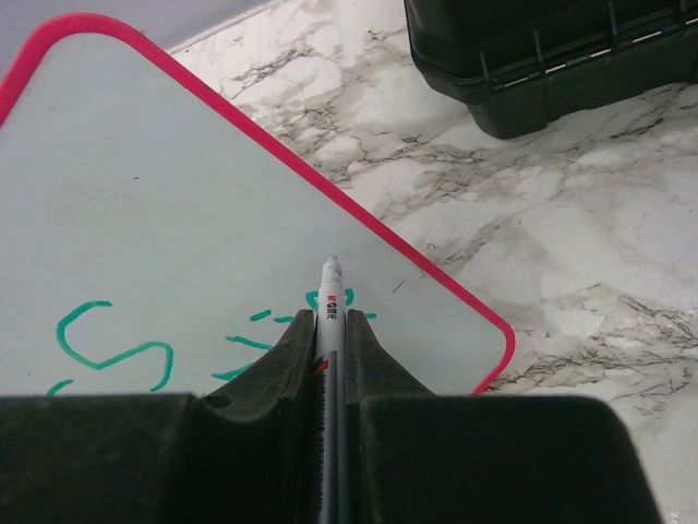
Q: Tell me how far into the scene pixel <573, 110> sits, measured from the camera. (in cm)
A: 29.2 centimeters
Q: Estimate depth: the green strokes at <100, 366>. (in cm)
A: 19.4 centimeters
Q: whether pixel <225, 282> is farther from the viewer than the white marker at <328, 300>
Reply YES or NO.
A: YES
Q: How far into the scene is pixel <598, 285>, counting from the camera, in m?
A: 0.271 meters
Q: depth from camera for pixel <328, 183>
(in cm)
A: 18.6 centimeters
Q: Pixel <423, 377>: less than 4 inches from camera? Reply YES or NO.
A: NO
